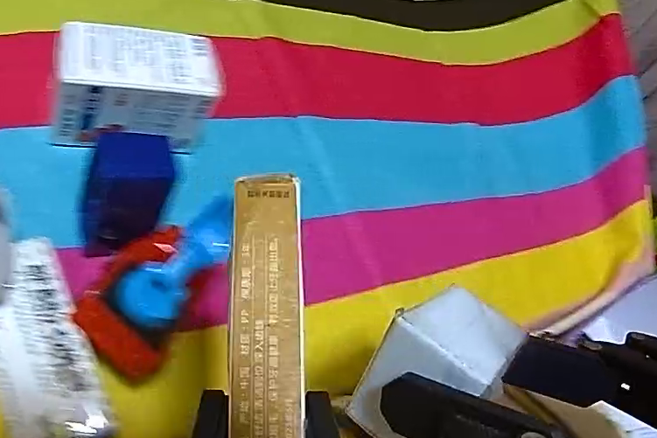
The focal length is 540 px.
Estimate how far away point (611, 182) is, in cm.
36.8
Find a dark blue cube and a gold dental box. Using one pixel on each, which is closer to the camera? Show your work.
Dark blue cube: at (129, 191), depth ≈ 17.3 cm
Gold dental box: at (265, 358), depth ≈ 10.3 cm
Comparison: 10.3 < 17.3
Closer: gold dental box
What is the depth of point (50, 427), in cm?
14.5
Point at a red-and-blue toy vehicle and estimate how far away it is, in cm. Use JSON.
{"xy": [151, 293], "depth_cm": 16.5}
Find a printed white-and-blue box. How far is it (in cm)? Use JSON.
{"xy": [132, 93], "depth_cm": 20.2}
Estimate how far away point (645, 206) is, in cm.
35.2
